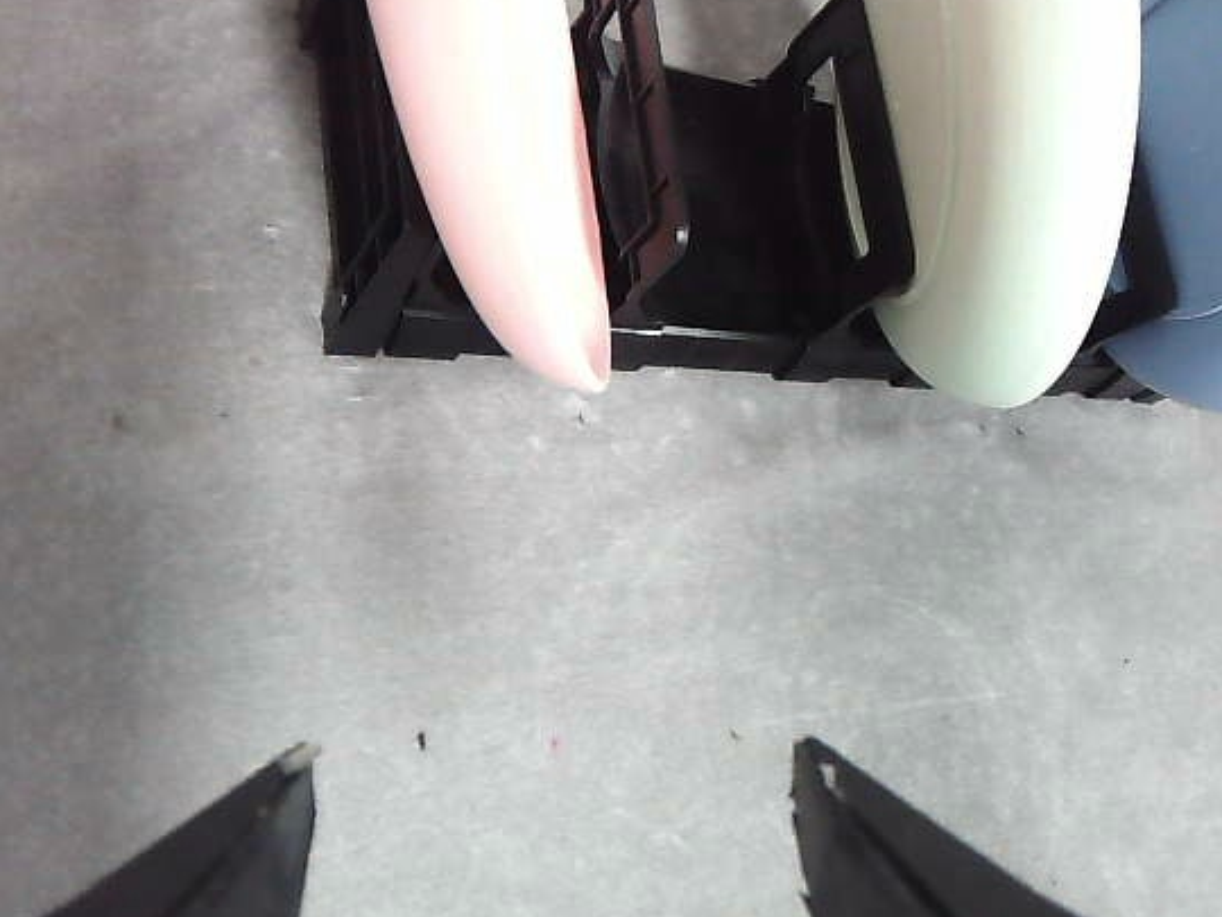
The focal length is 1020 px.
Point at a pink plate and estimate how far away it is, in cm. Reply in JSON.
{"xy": [494, 168], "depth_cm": 21.5}
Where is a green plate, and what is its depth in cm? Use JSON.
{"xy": [1001, 177], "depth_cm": 25.9}
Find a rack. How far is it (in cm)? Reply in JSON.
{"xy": [720, 202], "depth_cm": 39.1}
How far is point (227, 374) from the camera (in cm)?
30.1
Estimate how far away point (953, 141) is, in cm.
27.2
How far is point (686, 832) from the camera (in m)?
0.331
